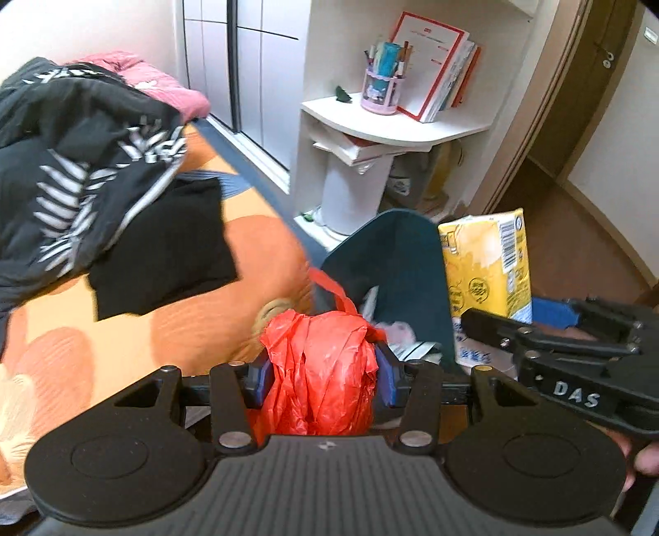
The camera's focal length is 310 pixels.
Input: Camera distance of the crumpled red plastic bag at 321,371? (in meters) Leave out the unit.
Output: 0.12
Input: Estimate the camera's range to the white corner shelf at 396,124. (in meters) Leave out the unit.
Output: 0.64
Input: Tell me the distance from the viewpoint to the carton at 486,264. (in meters) Leave out the unit.
Output: 0.16
Input: distance from camera to the orange flowered cover at 124,330? (in meters) Leave out the unit.
Output: 0.33
Input: Along the viewing direction, how far away is the dark teal trash bin at 406,264? (in meters) Leave out the unit.
Output: 0.49
